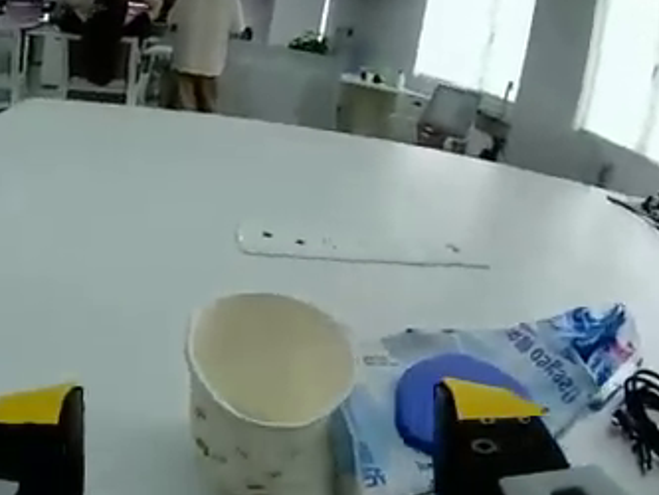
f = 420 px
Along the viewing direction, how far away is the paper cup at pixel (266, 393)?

Around 0.6 ft.

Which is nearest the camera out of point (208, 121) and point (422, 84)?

Point (208, 121).

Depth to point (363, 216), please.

Around 1.7 ft.

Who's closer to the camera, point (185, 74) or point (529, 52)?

Point (185, 74).

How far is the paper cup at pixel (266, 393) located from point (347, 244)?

Around 0.9 ft.

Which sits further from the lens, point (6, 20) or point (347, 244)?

Point (6, 20).

